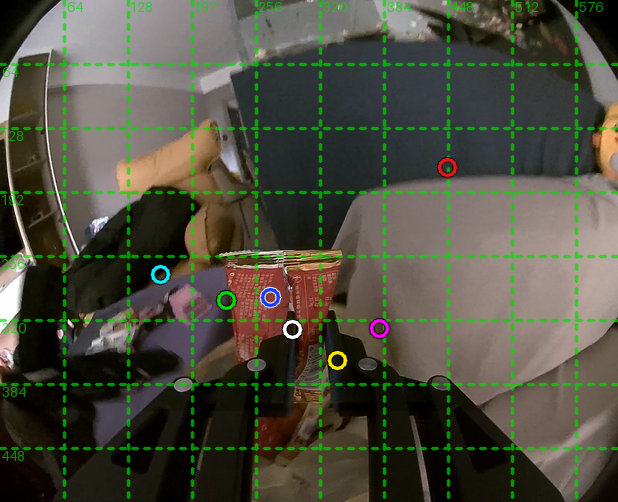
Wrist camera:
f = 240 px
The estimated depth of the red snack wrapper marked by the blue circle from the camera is twelve centimetres.
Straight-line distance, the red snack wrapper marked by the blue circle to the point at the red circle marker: thirty-nine centimetres.
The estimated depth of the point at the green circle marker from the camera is forty-one centimetres.
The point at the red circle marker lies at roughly thirty-four centimetres from the camera.
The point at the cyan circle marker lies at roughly seventy centimetres from the camera.
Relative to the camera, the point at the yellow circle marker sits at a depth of eight centimetres.
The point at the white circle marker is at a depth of ten centimetres.
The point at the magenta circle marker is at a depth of seventeen centimetres.
